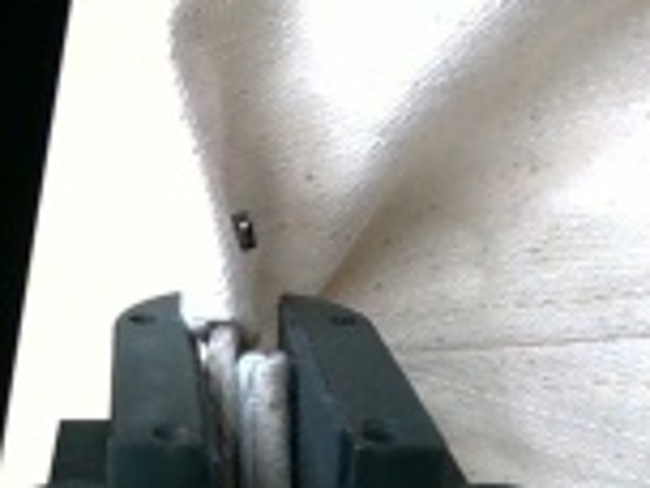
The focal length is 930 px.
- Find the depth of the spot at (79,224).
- ~0.537 metres
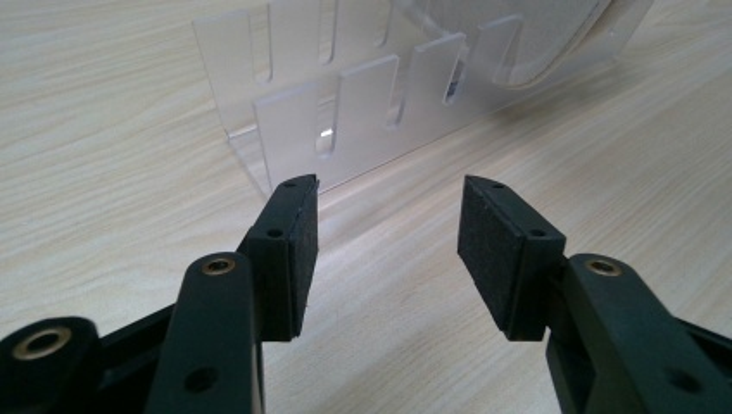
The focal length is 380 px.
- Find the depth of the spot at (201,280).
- ~0.070 metres
